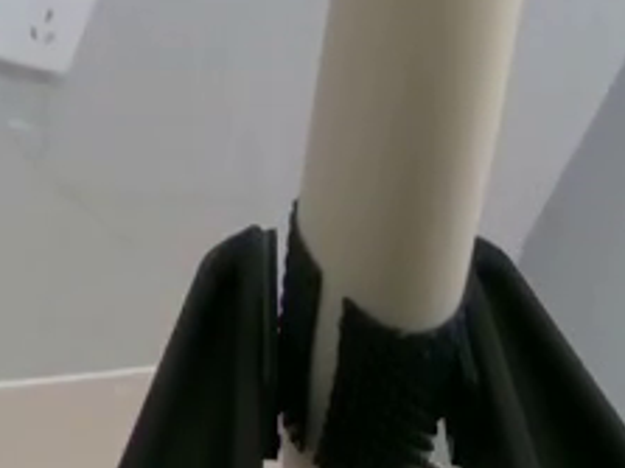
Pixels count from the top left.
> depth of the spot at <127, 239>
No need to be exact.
32 inches from the camera.
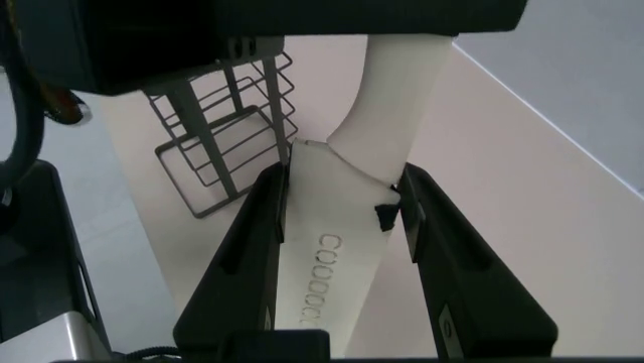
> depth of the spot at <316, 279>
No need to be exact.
5 inches from the camera.
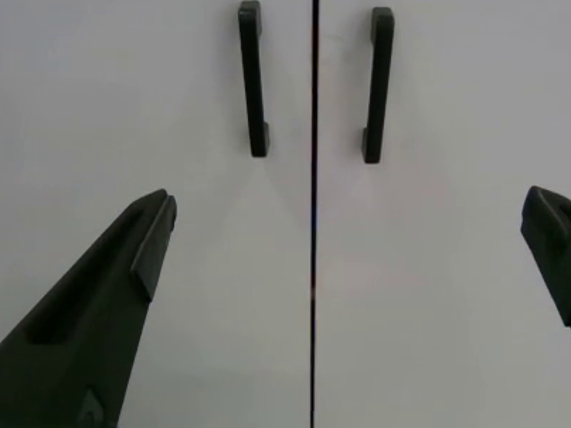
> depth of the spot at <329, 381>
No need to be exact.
21 inches from the camera.
